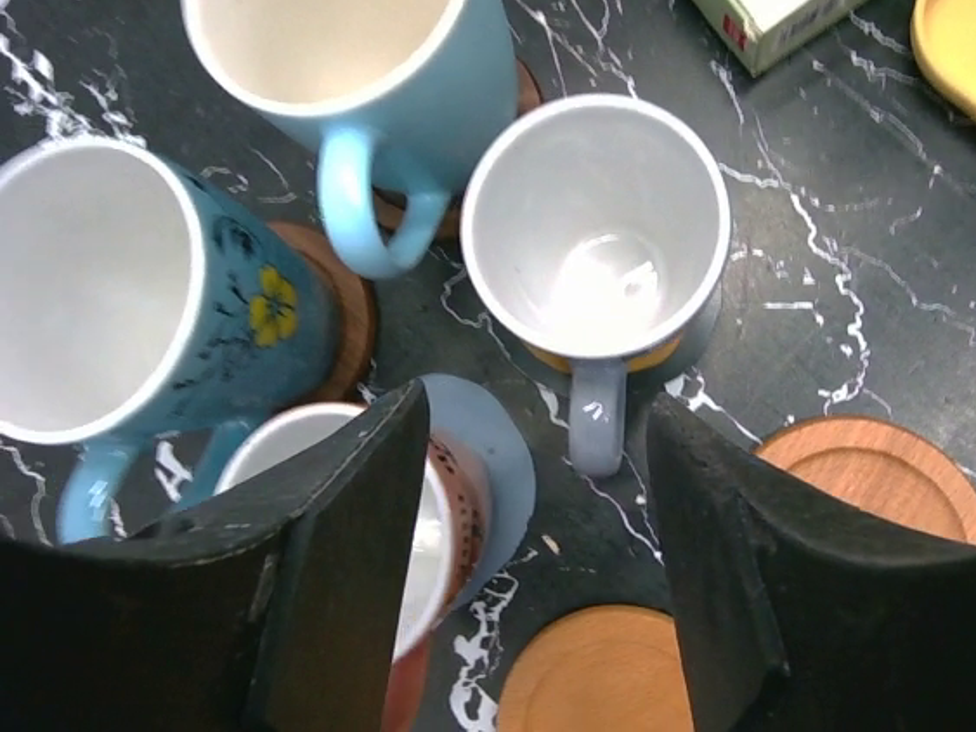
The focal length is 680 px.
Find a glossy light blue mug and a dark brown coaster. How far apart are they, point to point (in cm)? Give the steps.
Glossy light blue mug: at (349, 19), depth ≈ 23.1 cm
Dark brown coaster: at (352, 290), depth ≈ 27.2 cm
Gap in the image plane ≈ 9.1 cm
Depth gap = 27.2 − 23.1 = 4.1 cm
Total distance = √(gap in the image plane² + depth gap²) = √(9.1² + 4.1²) = 10.0 cm
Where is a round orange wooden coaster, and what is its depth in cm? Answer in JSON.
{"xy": [872, 464], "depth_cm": 23.0}
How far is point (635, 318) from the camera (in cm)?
25.3
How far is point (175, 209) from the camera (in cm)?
20.8
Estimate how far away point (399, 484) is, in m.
0.126
